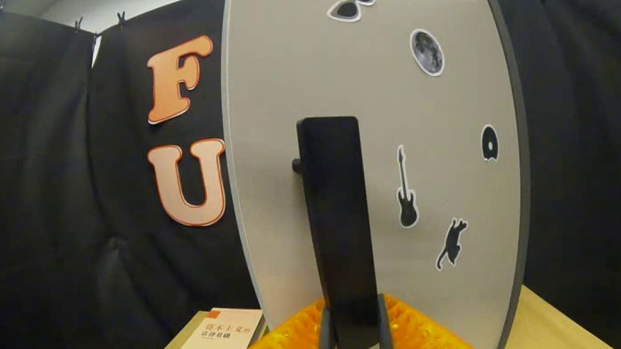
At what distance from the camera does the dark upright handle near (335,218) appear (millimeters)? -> Roughly 132 millimeters.
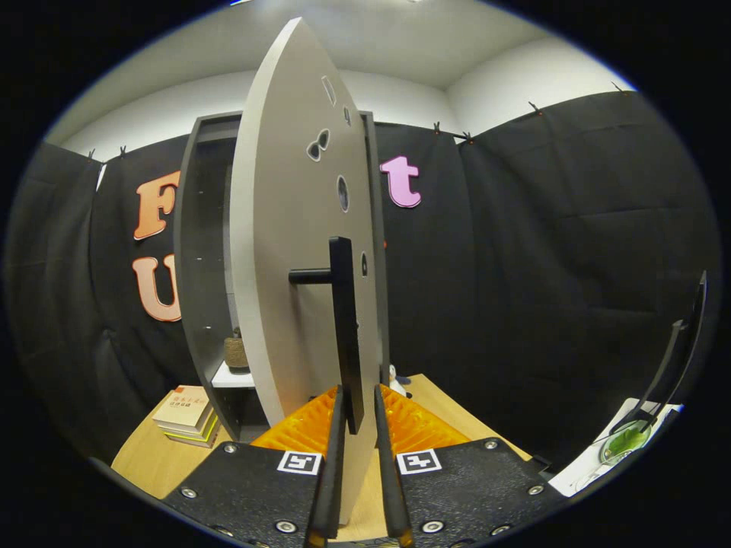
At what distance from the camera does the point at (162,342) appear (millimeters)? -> Roughly 655 millimeters.
